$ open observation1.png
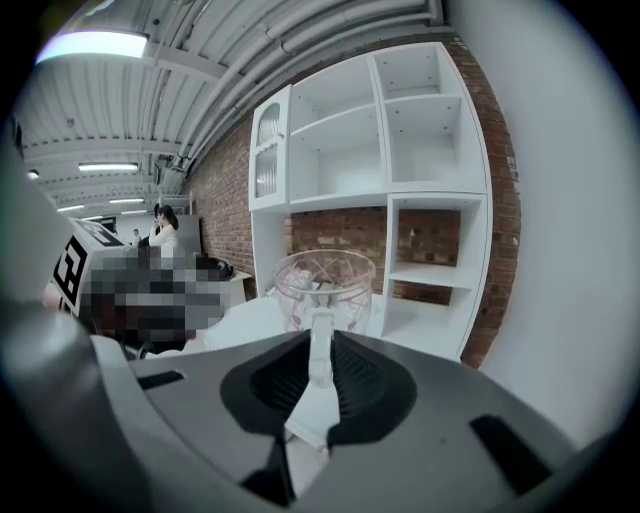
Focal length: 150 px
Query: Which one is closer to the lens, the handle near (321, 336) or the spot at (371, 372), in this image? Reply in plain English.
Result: Out of the handle near (321, 336) and the spot at (371, 372), closest to the camera is the spot at (371, 372).
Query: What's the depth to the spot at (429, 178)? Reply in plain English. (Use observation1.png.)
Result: The range from the camera to the spot at (429, 178) is 51.7 cm.
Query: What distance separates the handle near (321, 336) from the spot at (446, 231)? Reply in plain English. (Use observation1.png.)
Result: distance from the handle near (321, 336) to the spot at (446, 231) is roughly 75.4 cm
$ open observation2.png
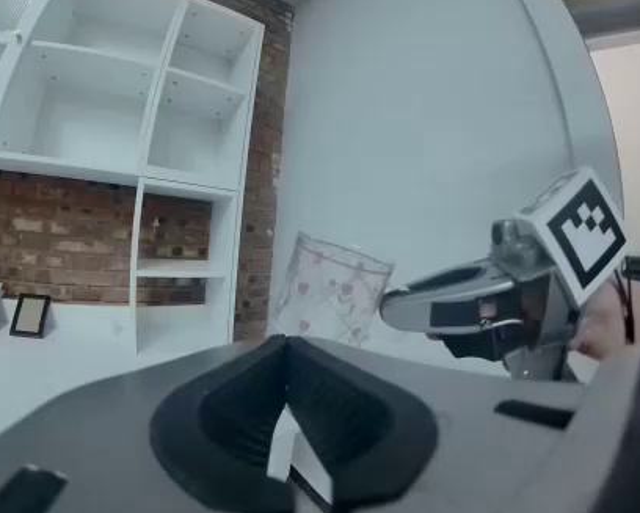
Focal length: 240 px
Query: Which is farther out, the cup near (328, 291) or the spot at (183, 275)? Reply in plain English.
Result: Of the cup near (328, 291) and the spot at (183, 275), the one sitting further away is the spot at (183, 275).
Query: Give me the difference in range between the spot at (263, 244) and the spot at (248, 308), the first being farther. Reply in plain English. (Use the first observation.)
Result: The front-to-back separation from the spot at (248, 308) back to the spot at (263, 244) is 12.0 cm.
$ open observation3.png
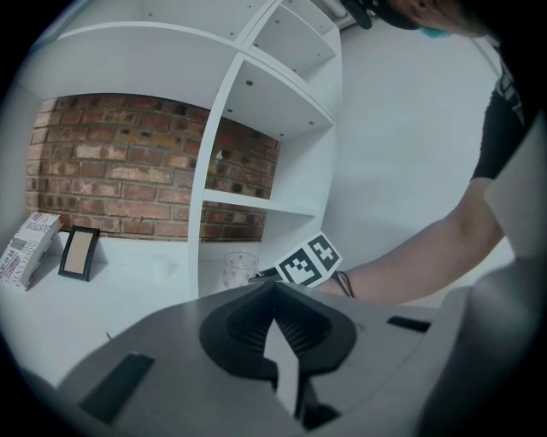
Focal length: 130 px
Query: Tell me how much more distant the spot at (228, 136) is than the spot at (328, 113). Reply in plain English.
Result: In this image, the spot at (228, 136) is behind the spot at (328, 113) by roughly 16.2 cm.
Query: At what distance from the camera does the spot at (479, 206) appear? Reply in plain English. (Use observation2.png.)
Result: The camera sees the spot at (479, 206) at a depth of 55.5 cm.
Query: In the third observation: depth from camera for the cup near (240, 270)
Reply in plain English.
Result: The range from the camera to the cup near (240, 270) is 28.0 cm.
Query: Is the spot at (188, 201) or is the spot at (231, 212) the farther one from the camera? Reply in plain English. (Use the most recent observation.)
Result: For the spot at (188, 201) versus the spot at (231, 212), the deeper object is the spot at (231, 212).
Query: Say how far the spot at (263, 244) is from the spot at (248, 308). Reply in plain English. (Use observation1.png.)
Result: The straight-line distance between the spot at (263, 244) and the spot at (248, 308) is 37.6 cm.
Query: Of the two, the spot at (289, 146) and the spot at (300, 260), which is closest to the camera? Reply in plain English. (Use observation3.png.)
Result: Measured from the camera, the closer of the spot at (289, 146) and the spot at (300, 260) is the spot at (300, 260).
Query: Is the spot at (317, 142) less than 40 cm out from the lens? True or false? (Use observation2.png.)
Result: false
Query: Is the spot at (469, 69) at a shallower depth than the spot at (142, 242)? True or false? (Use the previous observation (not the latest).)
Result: true
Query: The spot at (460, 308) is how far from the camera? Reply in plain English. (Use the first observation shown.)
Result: Relative to the camera, the spot at (460, 308) sits at a depth of 39.6 cm.
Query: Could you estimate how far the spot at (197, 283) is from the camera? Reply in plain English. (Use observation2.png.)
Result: The spot at (197, 283) is at a depth of 91.4 cm.
